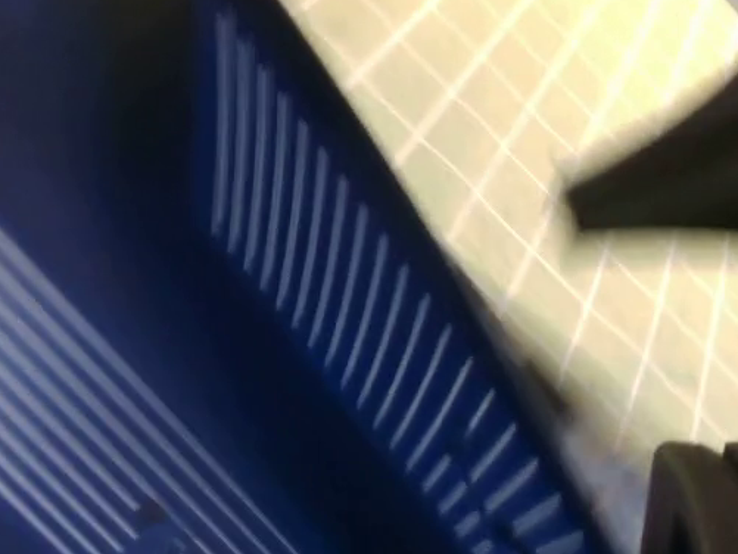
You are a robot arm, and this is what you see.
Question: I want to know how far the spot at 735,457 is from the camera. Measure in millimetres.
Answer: About 106 mm

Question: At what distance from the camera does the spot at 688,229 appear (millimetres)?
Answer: About 210 mm

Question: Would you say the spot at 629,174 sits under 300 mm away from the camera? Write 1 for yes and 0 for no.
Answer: 1

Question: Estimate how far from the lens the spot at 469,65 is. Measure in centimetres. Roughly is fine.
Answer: About 49 cm

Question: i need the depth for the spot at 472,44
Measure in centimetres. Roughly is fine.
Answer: About 50 cm

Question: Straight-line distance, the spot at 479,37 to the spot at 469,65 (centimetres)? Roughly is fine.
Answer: About 3 cm

